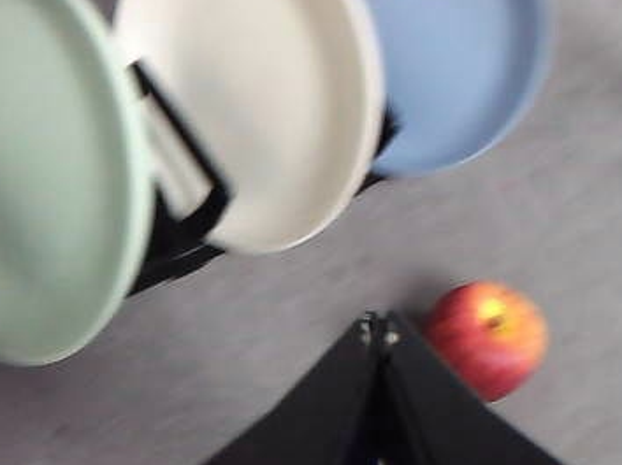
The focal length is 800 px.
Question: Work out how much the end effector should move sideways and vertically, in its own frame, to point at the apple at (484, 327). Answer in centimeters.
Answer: 6.3 centimeters to the right / 17.9 centimeters down.

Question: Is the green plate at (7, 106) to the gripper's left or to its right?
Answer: Left.

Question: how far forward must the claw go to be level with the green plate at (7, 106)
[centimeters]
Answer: 27.1 centimeters.

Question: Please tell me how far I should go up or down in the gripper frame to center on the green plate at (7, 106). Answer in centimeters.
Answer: 3.4 centimeters down.

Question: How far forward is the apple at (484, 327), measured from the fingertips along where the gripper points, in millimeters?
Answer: 300 millimeters.

